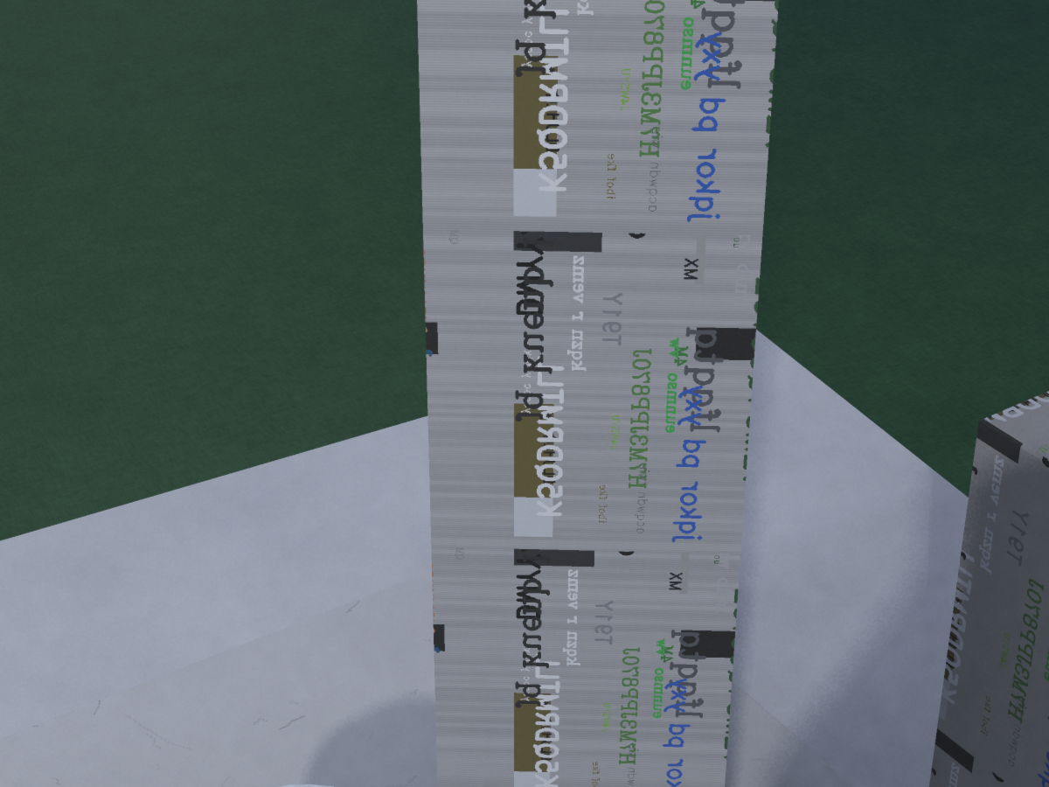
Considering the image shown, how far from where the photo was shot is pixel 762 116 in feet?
1.009

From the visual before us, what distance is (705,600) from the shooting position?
0.354m

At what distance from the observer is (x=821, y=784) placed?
0.590 m

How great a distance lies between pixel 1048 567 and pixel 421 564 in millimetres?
268

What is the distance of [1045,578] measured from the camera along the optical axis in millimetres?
450

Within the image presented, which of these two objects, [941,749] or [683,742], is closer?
[683,742]

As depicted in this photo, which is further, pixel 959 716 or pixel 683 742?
pixel 959 716

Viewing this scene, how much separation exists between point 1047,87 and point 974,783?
248.9cm

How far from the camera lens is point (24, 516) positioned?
203.3 cm

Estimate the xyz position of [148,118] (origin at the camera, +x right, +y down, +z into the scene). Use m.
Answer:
(-0.482, -0.352, 2.772)

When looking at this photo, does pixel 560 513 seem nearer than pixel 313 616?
Yes

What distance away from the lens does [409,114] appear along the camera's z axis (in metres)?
2.785

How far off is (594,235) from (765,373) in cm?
46.0

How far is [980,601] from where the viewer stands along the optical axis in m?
0.470

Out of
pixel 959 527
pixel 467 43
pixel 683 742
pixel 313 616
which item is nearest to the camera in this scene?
pixel 467 43

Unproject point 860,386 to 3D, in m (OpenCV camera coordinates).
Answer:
(0.346, -0.007, 2.229)

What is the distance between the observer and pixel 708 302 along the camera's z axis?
1.064 feet

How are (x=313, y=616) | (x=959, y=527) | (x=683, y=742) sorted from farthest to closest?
(x=959, y=527) > (x=313, y=616) > (x=683, y=742)

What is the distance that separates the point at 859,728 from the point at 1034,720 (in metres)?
0.147

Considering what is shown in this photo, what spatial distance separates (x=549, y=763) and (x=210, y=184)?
2.297 metres

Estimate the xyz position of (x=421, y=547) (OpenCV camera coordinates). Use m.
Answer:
(-0.032, 0.049, 0.684)

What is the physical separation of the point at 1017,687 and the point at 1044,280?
2.017m

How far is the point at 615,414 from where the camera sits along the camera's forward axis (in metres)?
0.335
